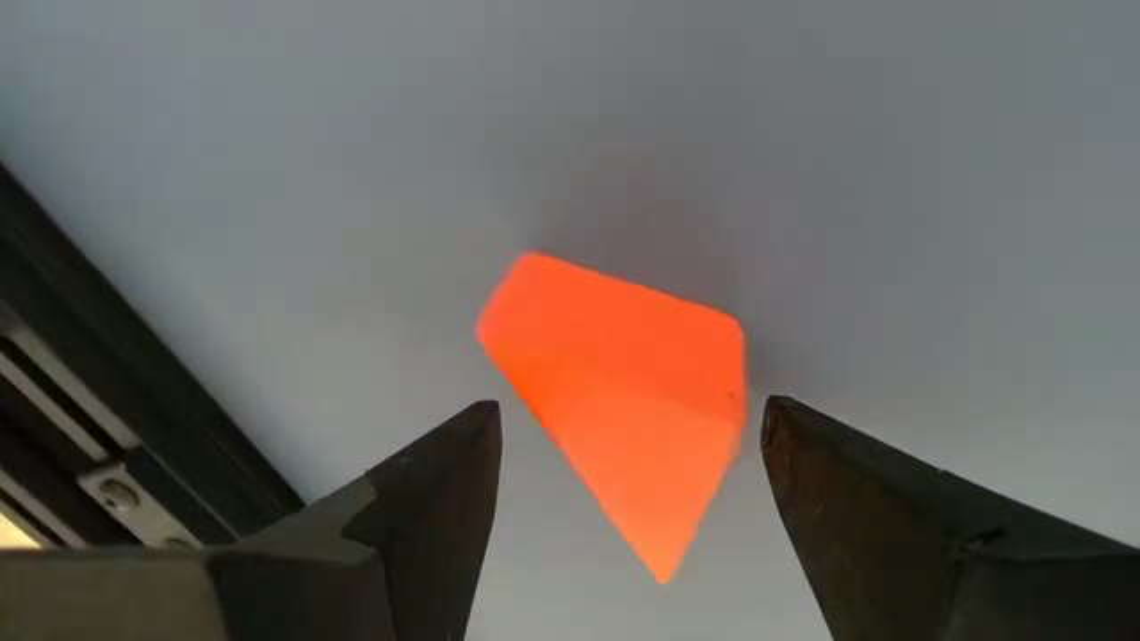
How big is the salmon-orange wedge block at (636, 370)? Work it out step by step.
Physical size ≈ 5.1 cm
Endpoints: (553, 257), (720, 485)
Size in the image = √((720 - 553)² + (485 - 257)²) = 283 px
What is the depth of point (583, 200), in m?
0.10
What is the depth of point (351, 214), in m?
0.11
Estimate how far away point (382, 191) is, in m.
0.11
